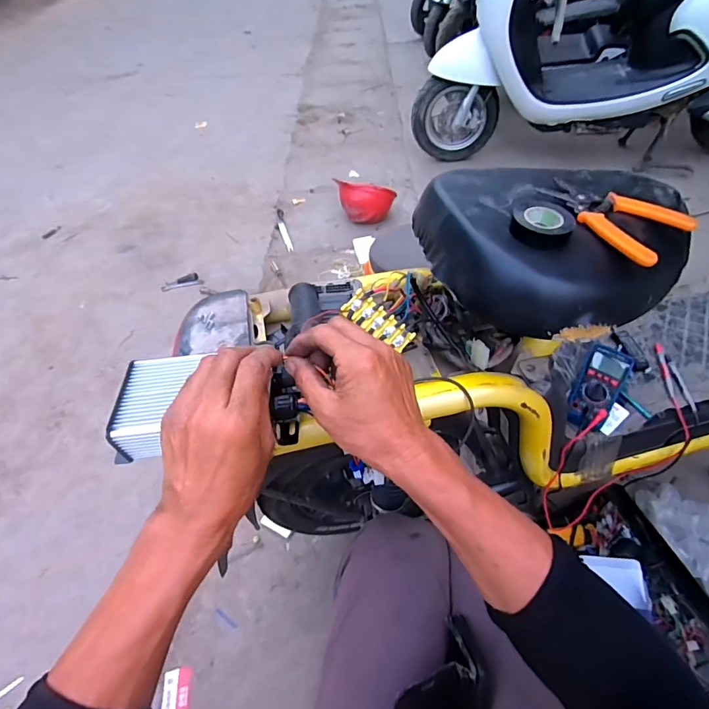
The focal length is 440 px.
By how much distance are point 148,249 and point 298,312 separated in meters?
1.46

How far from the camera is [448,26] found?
6.893 ft

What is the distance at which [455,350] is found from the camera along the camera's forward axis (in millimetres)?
544

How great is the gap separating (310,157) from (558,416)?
1884 millimetres

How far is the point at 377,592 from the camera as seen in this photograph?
1.539 ft

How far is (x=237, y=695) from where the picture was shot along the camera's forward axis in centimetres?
80.7

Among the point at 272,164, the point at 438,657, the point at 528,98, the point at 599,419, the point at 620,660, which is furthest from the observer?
the point at 272,164

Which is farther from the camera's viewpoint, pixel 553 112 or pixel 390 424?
pixel 553 112

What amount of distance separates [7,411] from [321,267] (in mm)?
1023

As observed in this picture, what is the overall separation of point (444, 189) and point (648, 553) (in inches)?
32.18

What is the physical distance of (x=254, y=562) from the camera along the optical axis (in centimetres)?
94.0

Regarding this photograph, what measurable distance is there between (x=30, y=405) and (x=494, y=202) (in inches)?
53.88

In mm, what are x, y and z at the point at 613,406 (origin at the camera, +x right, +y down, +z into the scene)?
(409, 82, 656)

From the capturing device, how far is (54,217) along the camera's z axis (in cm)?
190.1

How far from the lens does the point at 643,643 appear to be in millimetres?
290

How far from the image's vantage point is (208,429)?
31.4 cm

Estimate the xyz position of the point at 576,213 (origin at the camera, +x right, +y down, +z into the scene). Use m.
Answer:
(0.232, -0.147, 0.439)

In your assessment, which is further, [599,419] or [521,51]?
[521,51]

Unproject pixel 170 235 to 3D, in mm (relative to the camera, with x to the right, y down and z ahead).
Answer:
(-708, -462, 1757)

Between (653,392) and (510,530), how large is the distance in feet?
1.76

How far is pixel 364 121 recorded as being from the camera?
7.447ft

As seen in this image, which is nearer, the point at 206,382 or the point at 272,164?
the point at 206,382

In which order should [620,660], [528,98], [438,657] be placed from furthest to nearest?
1. [528,98]
2. [438,657]
3. [620,660]
